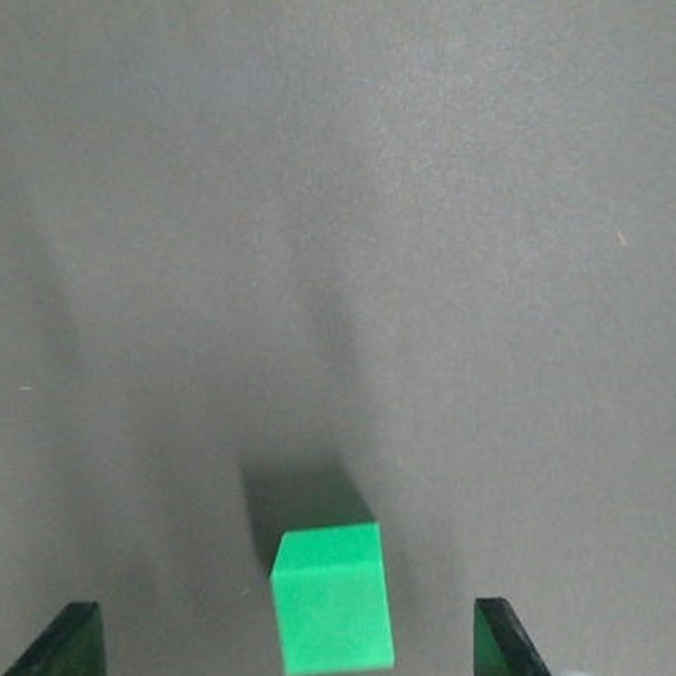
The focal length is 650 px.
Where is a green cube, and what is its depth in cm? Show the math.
Location: (328, 576)
Endpoints: (322, 529), (338, 671)
Size in pixels = sqrt((338 - 322)^2 + (671 - 529)^2) = 143 px
Actual size: about 4.7 cm
Distance = focal length * actual size / size in pixels = 650 * 4.7 / 143 = 21.4 cm
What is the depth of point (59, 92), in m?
0.21
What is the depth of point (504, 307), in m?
0.22
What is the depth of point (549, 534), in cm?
23.4
